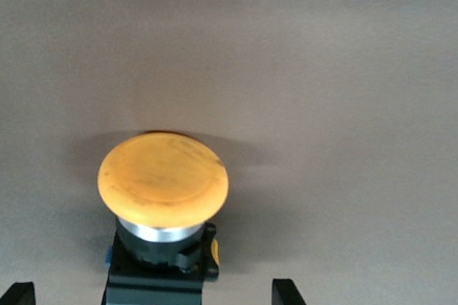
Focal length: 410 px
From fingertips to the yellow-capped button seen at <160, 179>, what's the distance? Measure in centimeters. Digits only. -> 6.9
